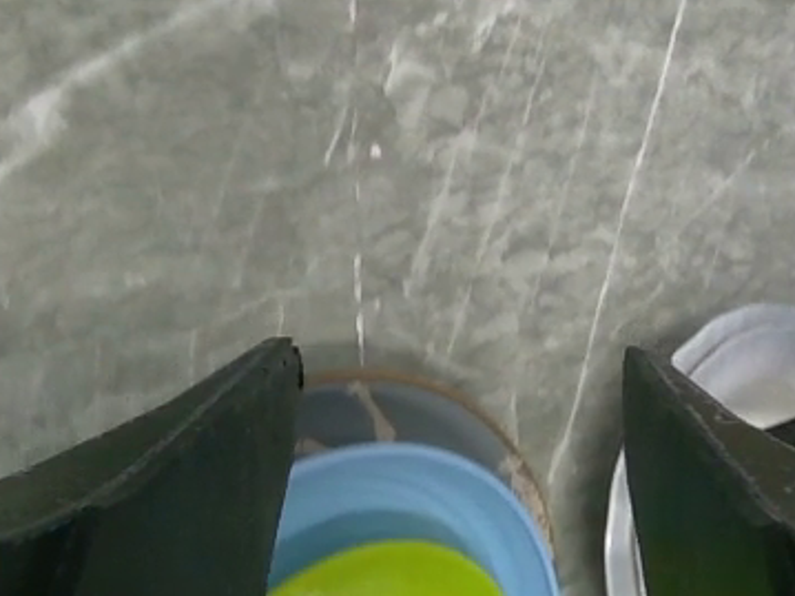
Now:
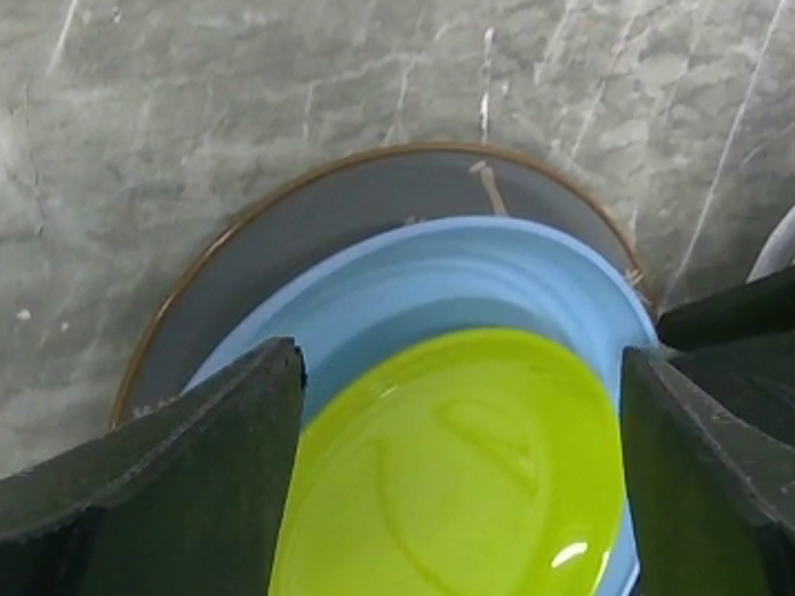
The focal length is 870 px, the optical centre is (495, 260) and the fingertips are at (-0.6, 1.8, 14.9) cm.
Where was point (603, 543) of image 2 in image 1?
out of view
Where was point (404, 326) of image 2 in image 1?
[312, 540]
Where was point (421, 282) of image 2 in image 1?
[321, 501]
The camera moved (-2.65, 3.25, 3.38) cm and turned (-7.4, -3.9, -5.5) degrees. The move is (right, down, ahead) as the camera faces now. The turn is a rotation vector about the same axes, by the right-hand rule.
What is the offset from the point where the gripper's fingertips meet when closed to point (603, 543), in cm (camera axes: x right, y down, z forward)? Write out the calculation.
In image 1: out of view, so can't triangulate
Estimated depth ≈ 32.5 cm
Right of the camera = (x − centre x) × depth ÷ focal length = (603 − 495) × 32.5 ÷ 870 = 4.0 cm
Down from the camera = (y − centre y) × depth ÷ focal length = (543 − 260) × 32.5 ÷ 870 = 10.6 cm
From the fingertips = (right, down, depth) − fingertips = (4.0, 10.6, 32.5) − (-0.6, 1.8, 14.9) = (4.6, 8.8, 17.6) cm
Between the fingers? no
